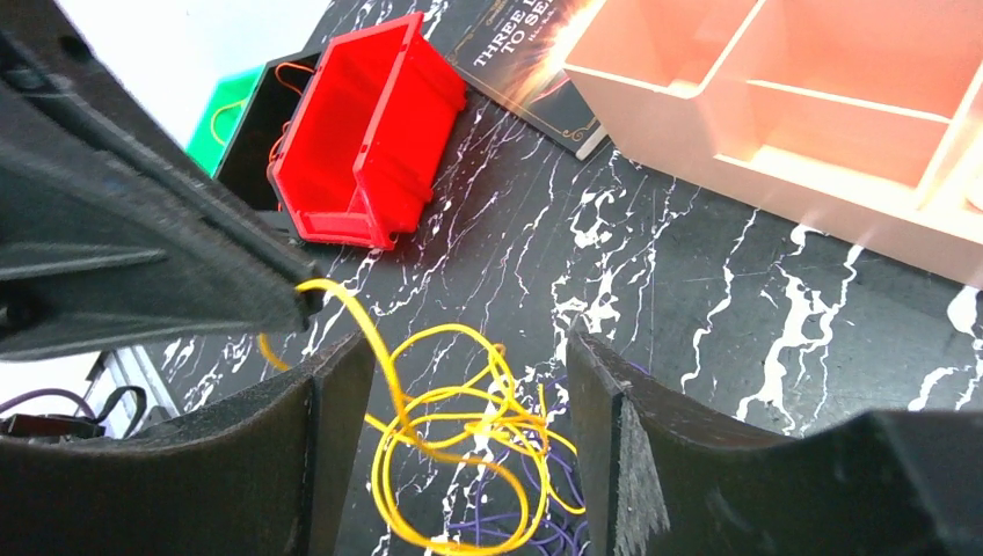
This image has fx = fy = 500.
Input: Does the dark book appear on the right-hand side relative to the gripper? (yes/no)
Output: yes
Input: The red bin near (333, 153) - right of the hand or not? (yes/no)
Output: no
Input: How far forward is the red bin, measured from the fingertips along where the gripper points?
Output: approx. 0.303 meters
